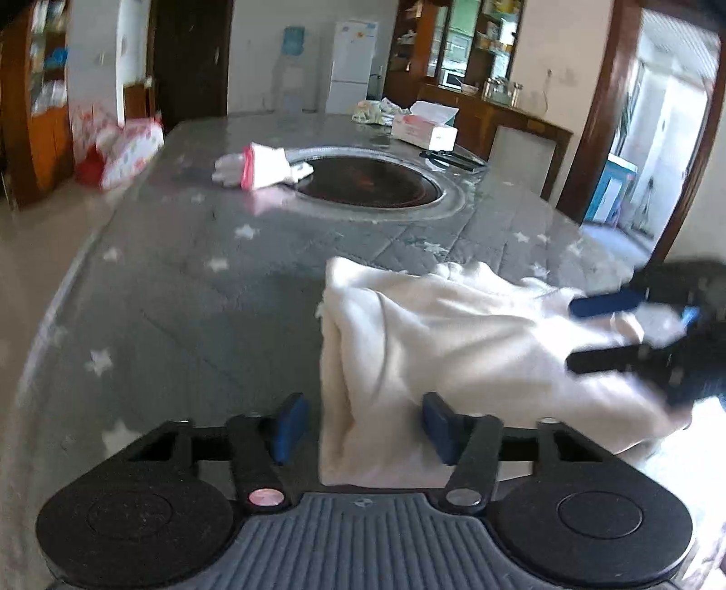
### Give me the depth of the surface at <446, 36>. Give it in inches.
roughly 112.5 inches

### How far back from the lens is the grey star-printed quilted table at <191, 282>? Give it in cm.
roughly 24.2 centimeters

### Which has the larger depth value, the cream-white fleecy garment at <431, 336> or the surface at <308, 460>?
the cream-white fleecy garment at <431, 336>

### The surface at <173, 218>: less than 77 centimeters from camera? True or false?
true

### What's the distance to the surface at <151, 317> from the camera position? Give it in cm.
roughly 20.7 centimeters

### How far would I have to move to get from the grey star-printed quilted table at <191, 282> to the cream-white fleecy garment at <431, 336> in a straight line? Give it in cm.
roughly 18.7 centimeters

